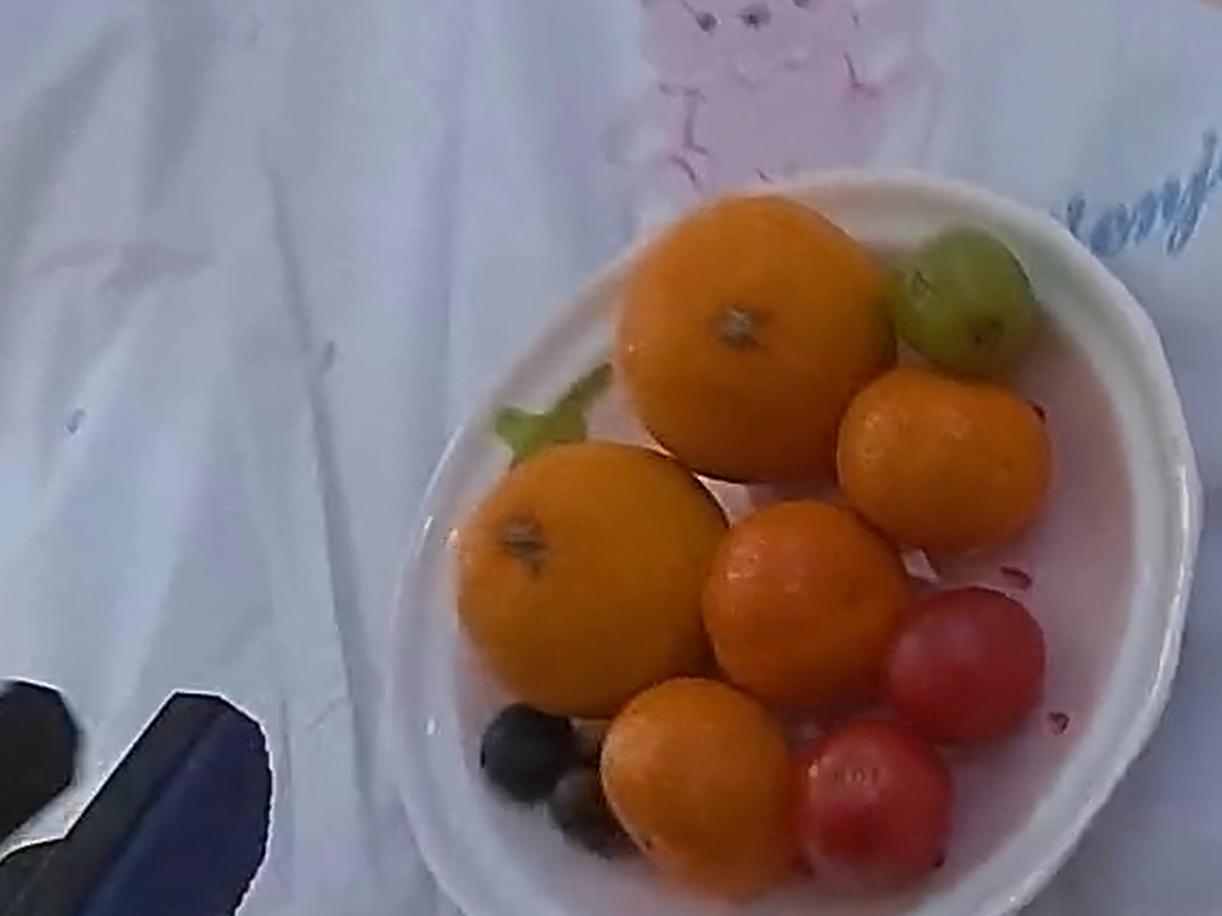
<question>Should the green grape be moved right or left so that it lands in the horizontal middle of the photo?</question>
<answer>left</answer>
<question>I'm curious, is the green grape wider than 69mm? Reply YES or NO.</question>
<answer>NO</answer>
